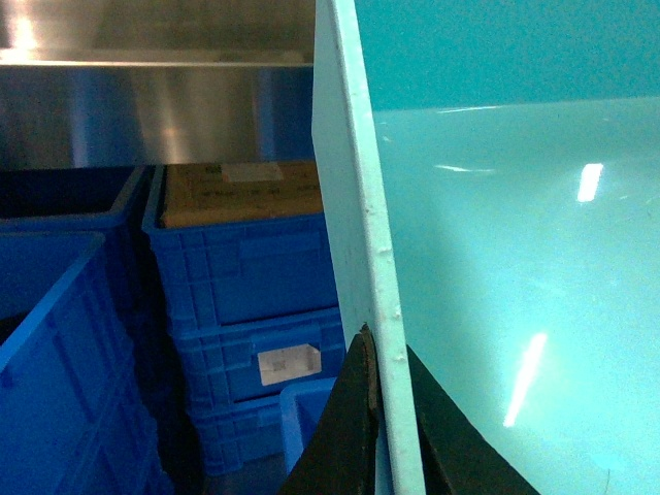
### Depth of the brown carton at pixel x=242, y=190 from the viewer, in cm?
Roughly 66.8 centimetres

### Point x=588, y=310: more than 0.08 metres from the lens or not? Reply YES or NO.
YES

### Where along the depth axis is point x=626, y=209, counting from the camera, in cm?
Roughly 19.3 centimetres

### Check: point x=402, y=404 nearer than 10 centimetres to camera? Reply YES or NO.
YES

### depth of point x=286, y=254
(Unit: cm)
Roughly 59.1 centimetres

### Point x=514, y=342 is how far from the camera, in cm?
Roughly 17.0 centimetres

